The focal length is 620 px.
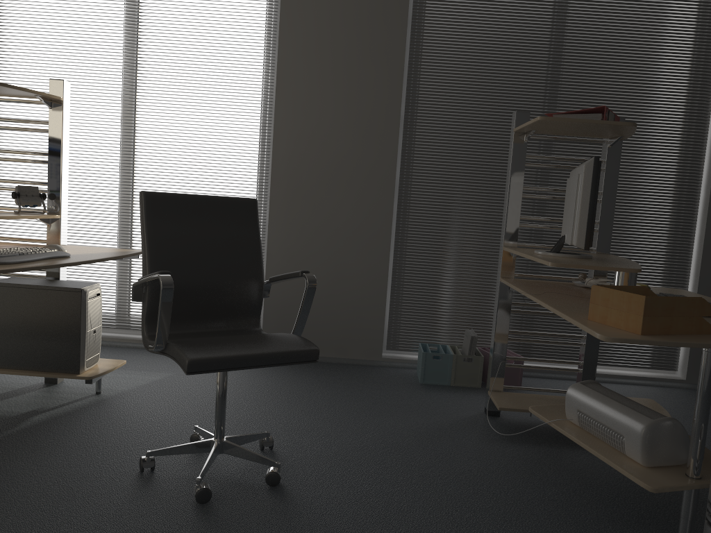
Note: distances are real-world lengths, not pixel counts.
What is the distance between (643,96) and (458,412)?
2.37 m

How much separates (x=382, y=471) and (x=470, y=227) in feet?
6.61

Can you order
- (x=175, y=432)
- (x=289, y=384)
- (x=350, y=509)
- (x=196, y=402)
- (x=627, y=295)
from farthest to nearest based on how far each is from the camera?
(x=289, y=384)
(x=196, y=402)
(x=175, y=432)
(x=350, y=509)
(x=627, y=295)

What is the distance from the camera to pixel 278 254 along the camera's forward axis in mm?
4003

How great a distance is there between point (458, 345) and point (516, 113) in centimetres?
167

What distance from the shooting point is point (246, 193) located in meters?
4.03

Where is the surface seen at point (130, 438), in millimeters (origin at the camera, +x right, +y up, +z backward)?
(-952, -729, -2602)

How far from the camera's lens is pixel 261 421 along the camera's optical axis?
2907 millimetres

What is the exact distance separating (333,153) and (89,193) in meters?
1.69

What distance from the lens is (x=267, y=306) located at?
4041 mm

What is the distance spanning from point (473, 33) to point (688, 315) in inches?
103

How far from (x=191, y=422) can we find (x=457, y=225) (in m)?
2.11

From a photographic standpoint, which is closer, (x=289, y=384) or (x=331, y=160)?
(x=289, y=384)

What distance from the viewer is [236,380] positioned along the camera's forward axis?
3515 millimetres

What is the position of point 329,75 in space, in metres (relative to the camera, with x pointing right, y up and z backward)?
(-0.16, 1.21, -3.88)

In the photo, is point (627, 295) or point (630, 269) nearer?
point (627, 295)

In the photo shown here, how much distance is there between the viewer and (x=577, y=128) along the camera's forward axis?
9.01ft

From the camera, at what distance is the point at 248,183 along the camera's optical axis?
414 centimetres

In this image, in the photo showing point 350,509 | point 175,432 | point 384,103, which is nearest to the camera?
point 350,509

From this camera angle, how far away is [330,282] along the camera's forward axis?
402cm

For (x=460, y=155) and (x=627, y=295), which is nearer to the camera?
(x=627, y=295)

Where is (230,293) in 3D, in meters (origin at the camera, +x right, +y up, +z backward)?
(-0.51, -0.11, -2.50)

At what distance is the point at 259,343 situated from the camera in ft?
7.05
